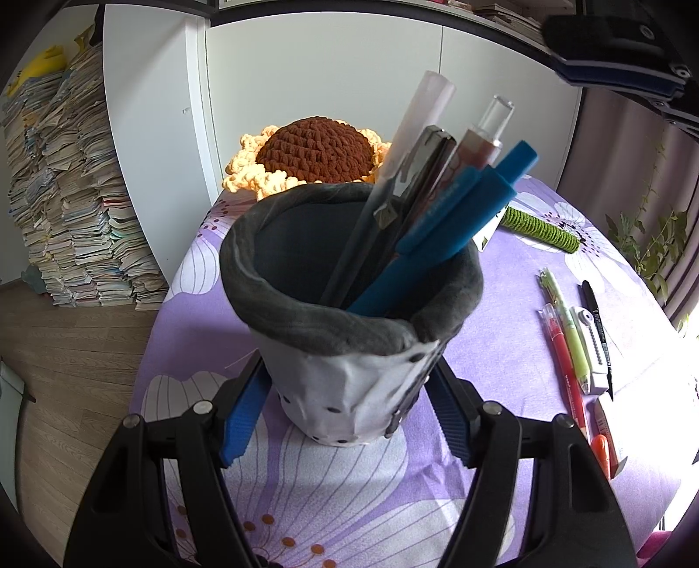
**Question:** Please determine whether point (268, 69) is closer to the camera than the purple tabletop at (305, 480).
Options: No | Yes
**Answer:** No

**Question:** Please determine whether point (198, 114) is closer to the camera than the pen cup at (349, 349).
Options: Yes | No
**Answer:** No

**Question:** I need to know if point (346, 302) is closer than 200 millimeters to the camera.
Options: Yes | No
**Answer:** Yes

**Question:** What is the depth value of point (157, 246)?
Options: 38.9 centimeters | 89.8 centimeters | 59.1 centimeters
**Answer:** 59.1 centimeters

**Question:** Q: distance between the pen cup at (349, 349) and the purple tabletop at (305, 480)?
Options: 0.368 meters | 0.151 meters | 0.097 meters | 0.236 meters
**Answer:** 0.097 meters

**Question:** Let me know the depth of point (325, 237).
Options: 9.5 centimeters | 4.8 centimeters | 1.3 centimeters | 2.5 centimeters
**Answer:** 9.5 centimeters

